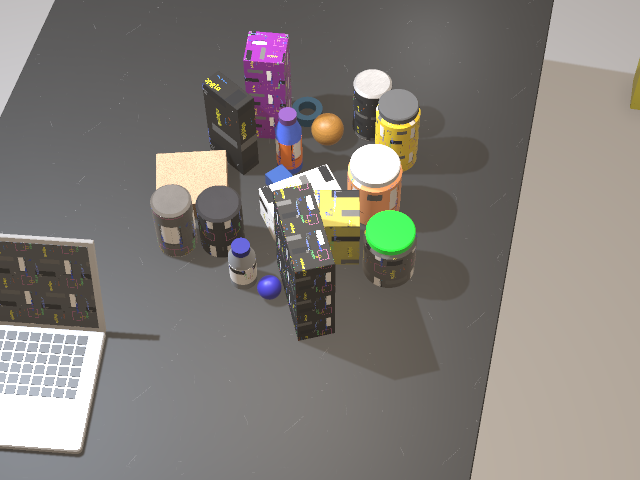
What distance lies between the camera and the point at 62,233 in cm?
218.3

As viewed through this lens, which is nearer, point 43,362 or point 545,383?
point 43,362

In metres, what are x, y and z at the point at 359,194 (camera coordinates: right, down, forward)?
(0.064, -0.073, 2.084)

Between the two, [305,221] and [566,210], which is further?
[566,210]

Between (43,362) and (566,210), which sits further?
(566,210)

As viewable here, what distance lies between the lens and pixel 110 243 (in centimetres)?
217.1

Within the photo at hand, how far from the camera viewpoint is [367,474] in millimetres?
1935

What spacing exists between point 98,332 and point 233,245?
0.256 meters

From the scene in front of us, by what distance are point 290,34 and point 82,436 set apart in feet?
2.896

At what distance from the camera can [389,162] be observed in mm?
2108

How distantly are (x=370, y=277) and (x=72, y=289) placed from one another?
47.6cm

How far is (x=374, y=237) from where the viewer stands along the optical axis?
6.690 ft

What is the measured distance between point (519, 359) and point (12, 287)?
4.564ft

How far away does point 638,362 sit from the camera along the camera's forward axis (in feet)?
9.867

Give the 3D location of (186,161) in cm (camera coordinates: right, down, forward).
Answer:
(-22.8, -13.4, 221.4)

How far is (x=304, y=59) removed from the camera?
2.395 m

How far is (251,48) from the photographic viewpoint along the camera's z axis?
7.022 feet
